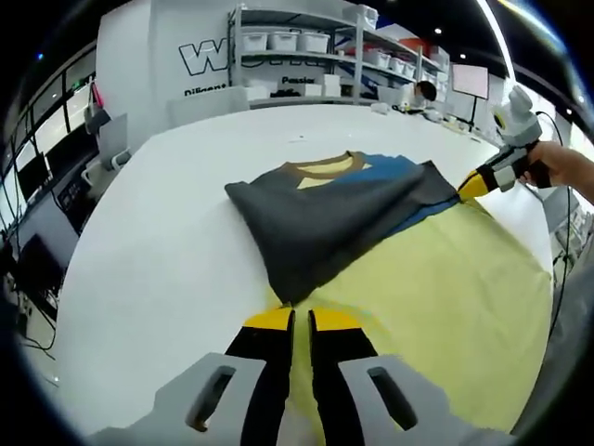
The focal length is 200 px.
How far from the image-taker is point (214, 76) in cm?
174.7

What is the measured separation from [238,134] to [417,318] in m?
0.532

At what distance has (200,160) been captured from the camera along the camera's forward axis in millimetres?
337

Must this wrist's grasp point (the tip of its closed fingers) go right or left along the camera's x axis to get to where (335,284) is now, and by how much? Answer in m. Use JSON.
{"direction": "right", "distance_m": 0.028}

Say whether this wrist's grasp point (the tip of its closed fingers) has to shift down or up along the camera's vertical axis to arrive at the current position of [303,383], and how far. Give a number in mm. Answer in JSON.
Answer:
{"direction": "down", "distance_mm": 42}

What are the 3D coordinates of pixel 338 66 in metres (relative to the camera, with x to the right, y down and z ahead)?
(0.577, -2.430, 2.310)

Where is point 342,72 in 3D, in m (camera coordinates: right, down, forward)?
(0.661, -2.372, 2.405)

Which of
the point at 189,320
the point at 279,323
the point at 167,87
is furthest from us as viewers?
the point at 167,87

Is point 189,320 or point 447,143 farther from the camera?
point 447,143

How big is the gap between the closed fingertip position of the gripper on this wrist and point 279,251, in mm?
37

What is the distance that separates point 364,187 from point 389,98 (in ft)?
7.313

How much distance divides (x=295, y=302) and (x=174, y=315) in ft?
0.310

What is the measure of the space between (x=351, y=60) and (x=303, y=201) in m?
2.637

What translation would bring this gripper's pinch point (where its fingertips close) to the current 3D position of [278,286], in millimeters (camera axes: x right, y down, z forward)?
(-12, -8, 2)

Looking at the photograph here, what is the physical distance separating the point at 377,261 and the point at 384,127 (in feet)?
1.943

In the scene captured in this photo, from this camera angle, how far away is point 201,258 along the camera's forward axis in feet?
0.523

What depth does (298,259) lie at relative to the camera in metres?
0.140

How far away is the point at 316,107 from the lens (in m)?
0.871

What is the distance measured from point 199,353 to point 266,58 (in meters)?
2.768

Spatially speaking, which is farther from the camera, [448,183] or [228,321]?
[448,183]

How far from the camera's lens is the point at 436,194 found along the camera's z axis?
0.764 feet

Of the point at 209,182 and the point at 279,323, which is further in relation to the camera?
the point at 209,182

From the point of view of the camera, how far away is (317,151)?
349mm

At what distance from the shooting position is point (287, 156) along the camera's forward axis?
1.087 feet

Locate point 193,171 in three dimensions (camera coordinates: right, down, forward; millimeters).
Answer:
(-188, -90, 299)

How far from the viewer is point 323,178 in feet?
0.854

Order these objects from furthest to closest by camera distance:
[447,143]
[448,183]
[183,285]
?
[447,143]
[448,183]
[183,285]
